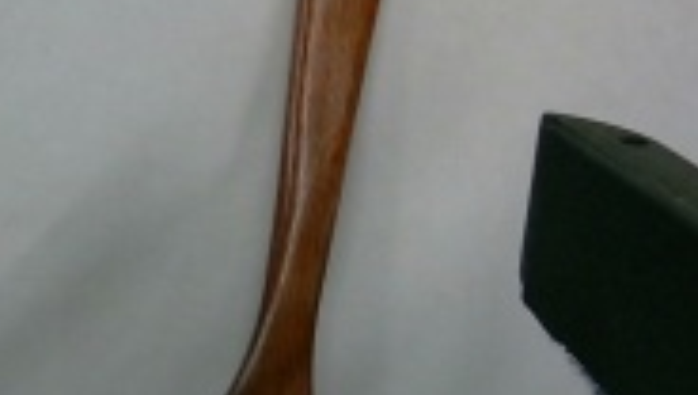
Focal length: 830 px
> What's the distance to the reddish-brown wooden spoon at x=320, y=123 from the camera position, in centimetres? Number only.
13.8
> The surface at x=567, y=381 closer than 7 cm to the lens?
no
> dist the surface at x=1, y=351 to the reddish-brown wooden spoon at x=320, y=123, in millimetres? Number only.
63
